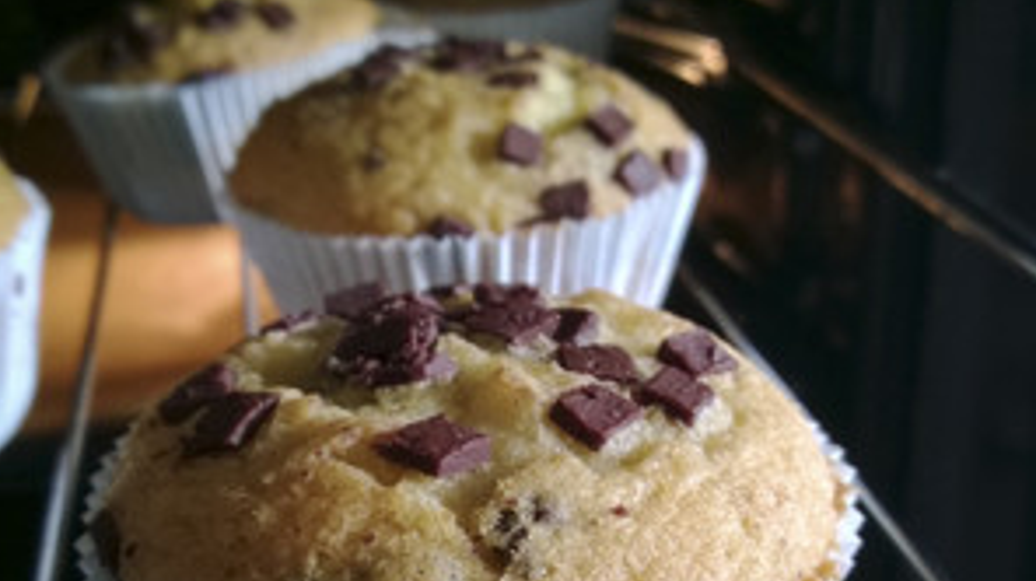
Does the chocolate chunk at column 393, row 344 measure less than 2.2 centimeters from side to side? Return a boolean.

true

